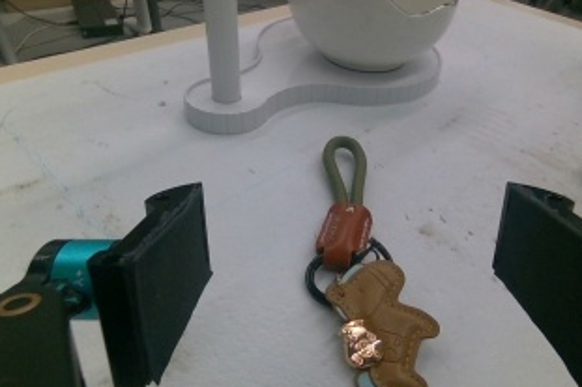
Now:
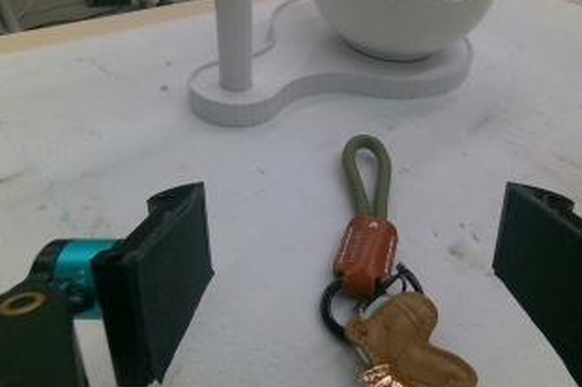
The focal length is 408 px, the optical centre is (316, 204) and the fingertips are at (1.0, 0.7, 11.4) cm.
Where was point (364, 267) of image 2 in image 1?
[343, 244]
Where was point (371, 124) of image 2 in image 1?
[349, 127]
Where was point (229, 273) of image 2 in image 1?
[225, 256]
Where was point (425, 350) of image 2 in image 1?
[395, 307]
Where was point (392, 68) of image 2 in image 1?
[367, 78]
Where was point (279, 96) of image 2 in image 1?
[266, 105]
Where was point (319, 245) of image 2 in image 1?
[303, 230]
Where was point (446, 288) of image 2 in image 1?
[416, 261]
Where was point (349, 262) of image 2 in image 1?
[328, 241]
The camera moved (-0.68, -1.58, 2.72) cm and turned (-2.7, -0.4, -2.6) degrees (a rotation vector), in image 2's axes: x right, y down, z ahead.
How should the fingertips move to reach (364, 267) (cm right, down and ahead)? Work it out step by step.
In image 1: (343, 244)
Lens distortion: small
Corrected for the turn = (343, 244) rotated by (2.7, 0.4, 2.6) degrees = (344, 226)
Disparity in y = 226 − 267 = -41 px
Pixels from centre = 226 − 204 = 22 px
Depth = (focal length × move down − pixels from centre × move ahead) ÷ disparity = (408 × (-1.58) − 22 × 2.72) ÷ (-41) = (-644.64 − 59.84) ÷ (-41) = -704.48 ÷ (-41) = 17.2 cm
Right of the camera = (x − centre x) × depth ÷ focal length = (364 − 316) × 17.2 ÷ 408 = 2.0 cm
Down from the camera = (y − centre y) × depth ÷ focal length = (267 − 204) × 17.2 ÷ 408 = 2.7 cm
Offset = (right, down, depth) − fingertips = (2.0, 2.7, 17.2) − (1.0, 0.7, 11.4) = (1.0, 2.0, 5.8) cm
Is that point where the fingertips would close? no
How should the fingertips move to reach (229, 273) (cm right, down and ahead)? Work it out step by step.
In image 1: (225, 256)
Lens distortion: small
Corrected for the turn = (225, 256) rotated by (2.7, 0.4, 2.6) degrees = (227, 232)
Disparity in y = 232 − 273 = -41 px
Pixels from centre = 232 − 204 = 28 px
Depth = (focal length × move down − pixels from centre × move ahead) ÷ disparity = (408 × (-1.58) − 28 × 2.72) ÷ (-41) = (-644.64 − 76.16) ÷ (-41) = -720.8 ÷ (-41) = 17.6 cm
Right of the camera = (x − centre x) × depth ÷ focal length = (229 − 316) × 17.6 ÷ 408 = -3.8 cm
Down from the camera = (y − centre y) × depth ÷ focal length = (273 − 204) × 17.6 ÷ 408 = 3.0 cm
Offset = (right, down, depth) − fingertips = (-3.8, 3.0, 17.6) − (1.0, 0.7, 11.4) = (-4.8, 2.3, 6.2) cm
Is that point where the fingertips would close? no
